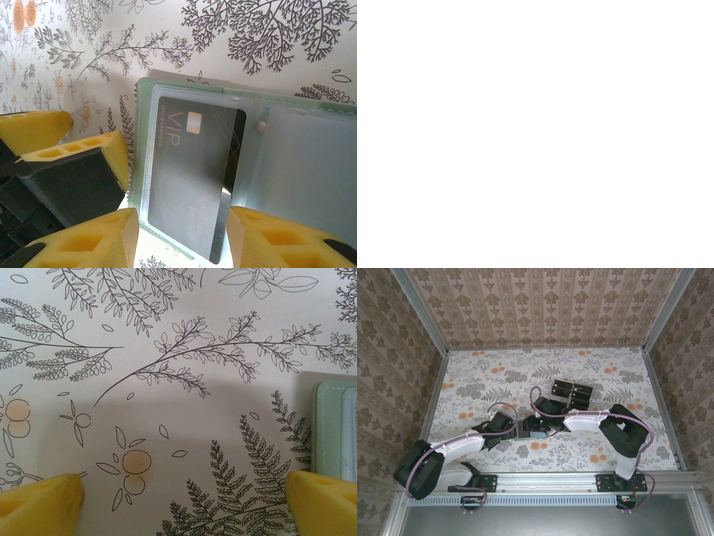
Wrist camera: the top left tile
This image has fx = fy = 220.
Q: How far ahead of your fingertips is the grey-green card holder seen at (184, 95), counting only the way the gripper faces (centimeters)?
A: About 4.8 centimeters
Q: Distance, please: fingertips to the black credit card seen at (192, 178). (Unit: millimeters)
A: About 32 millimeters
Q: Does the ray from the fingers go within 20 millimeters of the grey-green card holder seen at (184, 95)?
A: No
